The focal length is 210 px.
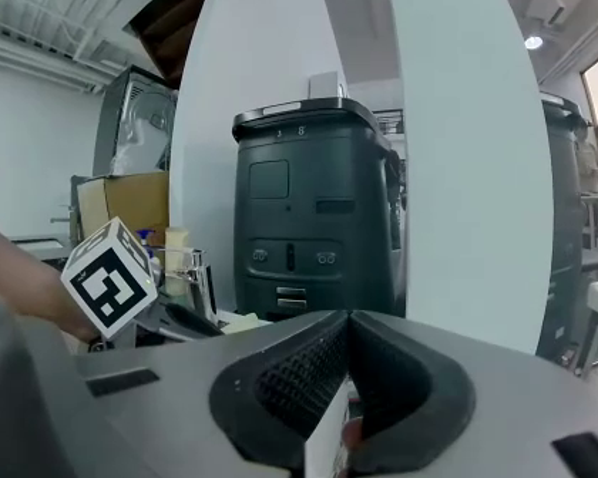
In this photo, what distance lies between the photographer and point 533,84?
13.5 cm

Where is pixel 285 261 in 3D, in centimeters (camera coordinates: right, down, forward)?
(-4.4, 7.1, 70.6)

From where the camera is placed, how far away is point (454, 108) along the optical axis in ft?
0.650

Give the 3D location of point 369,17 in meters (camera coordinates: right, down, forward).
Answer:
(1.189, -4.495, 2.851)

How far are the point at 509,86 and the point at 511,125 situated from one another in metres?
0.061

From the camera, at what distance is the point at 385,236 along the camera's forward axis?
66.2 cm

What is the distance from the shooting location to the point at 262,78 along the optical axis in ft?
3.570

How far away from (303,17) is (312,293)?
2.342 metres

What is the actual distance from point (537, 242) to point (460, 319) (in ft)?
0.494

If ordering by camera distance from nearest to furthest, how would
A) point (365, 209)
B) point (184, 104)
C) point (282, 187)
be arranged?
point (365, 209) → point (282, 187) → point (184, 104)

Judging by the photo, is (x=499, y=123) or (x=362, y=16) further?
(x=362, y=16)

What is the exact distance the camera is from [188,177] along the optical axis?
31.03 inches

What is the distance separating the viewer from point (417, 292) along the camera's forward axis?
0.261m

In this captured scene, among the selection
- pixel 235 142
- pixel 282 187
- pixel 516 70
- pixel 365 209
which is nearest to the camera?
pixel 516 70

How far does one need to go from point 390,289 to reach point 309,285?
0.285 m

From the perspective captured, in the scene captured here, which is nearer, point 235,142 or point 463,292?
point 463,292

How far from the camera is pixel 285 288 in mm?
717

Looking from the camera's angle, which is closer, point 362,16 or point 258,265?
point 258,265

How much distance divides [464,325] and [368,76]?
6.401 m

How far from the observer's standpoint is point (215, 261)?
0.942 metres

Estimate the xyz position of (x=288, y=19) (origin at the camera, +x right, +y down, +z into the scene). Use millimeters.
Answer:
(-187, -1698, 1204)

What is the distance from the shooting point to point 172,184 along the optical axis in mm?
799

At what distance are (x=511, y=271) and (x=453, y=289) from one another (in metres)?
0.086
